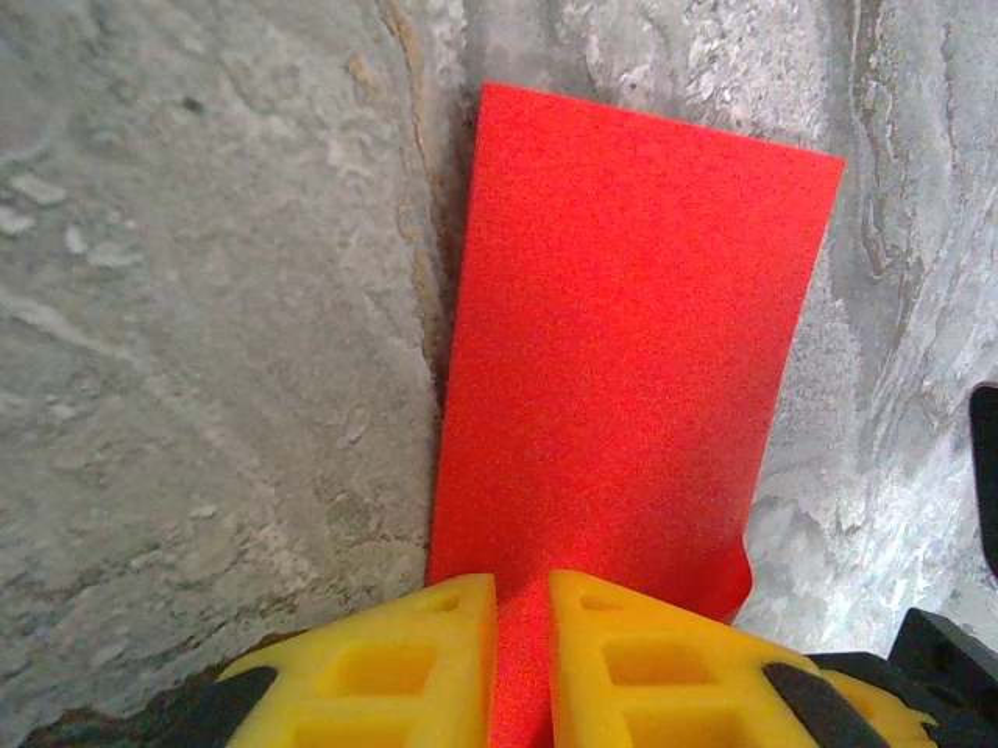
alignment offset from the tool axis to the red paper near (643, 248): 1.9 cm right; 4.9 cm up
jaw tips to the red paper forward along the gripper's pointing direction: 2.2 cm
